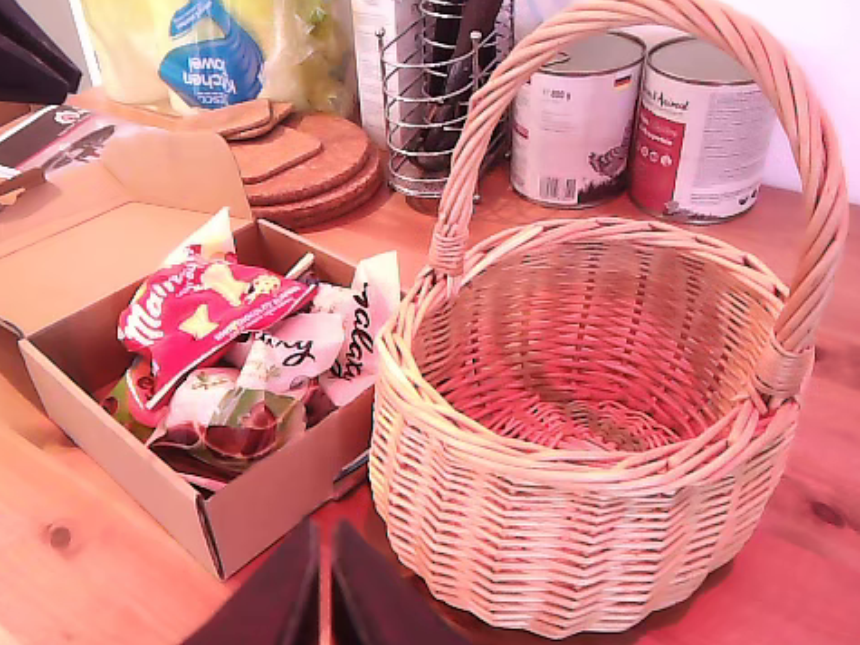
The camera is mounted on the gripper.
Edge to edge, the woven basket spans 165 millimetres.
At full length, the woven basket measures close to 265 millimetres.
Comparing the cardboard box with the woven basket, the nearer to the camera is the woven basket.
